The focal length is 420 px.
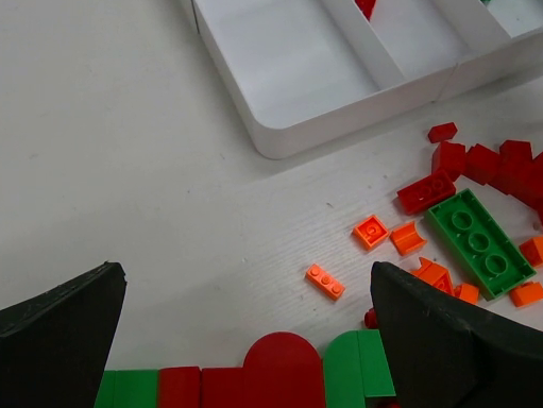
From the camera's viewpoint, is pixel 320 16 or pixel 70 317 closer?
pixel 70 317

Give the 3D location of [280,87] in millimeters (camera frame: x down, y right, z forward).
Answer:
(-85, 6, 308)

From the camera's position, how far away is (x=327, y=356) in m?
0.198

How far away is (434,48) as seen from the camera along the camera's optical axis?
32.3cm

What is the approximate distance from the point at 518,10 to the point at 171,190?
0.304 metres

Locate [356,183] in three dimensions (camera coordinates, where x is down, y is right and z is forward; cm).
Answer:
(-1.3, 5.6, 27.9)

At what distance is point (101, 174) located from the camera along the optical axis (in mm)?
282

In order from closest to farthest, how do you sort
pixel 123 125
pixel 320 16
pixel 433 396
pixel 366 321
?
1. pixel 433 396
2. pixel 366 321
3. pixel 123 125
4. pixel 320 16

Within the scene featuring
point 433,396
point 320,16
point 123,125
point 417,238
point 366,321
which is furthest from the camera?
point 320,16

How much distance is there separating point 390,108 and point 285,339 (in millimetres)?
172

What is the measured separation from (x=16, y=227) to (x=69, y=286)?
0.184 metres

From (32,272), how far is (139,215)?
7.5cm

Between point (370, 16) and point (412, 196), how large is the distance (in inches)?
6.18

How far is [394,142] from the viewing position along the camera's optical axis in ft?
0.960

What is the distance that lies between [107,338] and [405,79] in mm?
236

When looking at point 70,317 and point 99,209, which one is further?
point 99,209

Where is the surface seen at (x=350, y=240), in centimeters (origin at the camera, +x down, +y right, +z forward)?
(2.3, 4.9, 26.2)

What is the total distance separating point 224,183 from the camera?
279 mm

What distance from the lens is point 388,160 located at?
0.940 feet

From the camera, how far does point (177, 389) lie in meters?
0.174

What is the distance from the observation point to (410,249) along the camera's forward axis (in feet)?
0.837

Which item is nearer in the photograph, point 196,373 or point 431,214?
point 196,373

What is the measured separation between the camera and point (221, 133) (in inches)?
11.64
